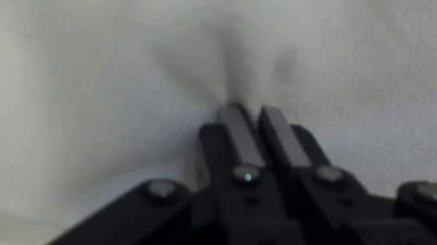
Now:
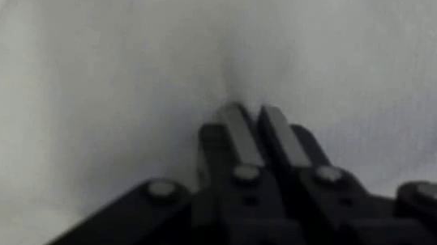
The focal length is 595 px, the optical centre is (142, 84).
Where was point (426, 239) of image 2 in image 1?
on the gripper
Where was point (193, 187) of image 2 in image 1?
moved
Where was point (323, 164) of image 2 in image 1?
on the gripper
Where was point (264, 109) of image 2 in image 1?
moved
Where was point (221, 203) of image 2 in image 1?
on the gripper
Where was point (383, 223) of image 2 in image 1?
on the gripper
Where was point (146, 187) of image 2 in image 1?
on the gripper
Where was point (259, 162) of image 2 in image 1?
on the gripper
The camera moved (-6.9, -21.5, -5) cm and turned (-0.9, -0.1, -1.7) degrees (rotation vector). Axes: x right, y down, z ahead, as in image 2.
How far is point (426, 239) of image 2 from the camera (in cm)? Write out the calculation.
Same point in image 1: it moves with the camera, so can't triangulate
Depth by eye ≈ 10.1 cm
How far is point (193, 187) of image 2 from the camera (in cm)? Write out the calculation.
Same point in image 1: it moved, so can't triangulate
Depth by eye ≈ 17.5 cm
